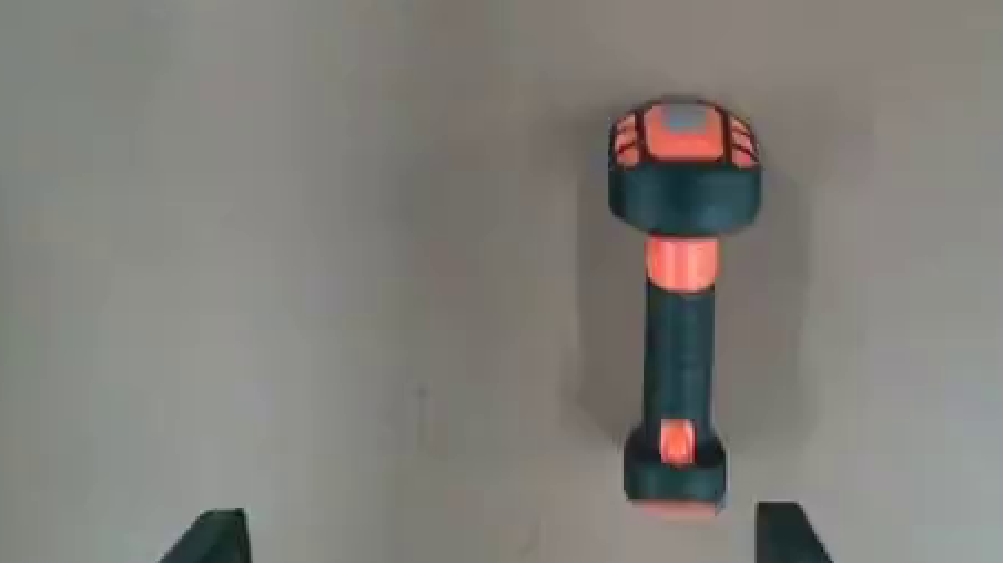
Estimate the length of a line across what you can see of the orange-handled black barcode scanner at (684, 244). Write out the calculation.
Actual span: about 19.1 cm
Endpoints: (684, 98), (684, 513)
Apparent span = 513 - 98 = 415 px
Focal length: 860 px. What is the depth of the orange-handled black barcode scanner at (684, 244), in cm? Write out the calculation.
Depth = focal length * actual span / apparent span = 860 * 19.1 / 415 = 39.6 cm
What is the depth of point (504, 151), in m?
0.466
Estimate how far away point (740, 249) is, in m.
0.451
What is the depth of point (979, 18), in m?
0.435
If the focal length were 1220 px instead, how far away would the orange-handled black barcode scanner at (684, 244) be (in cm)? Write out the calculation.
Depth = focal length * actual span / apparent span = 1220 * 19.1 / 415 = 56.1 cm
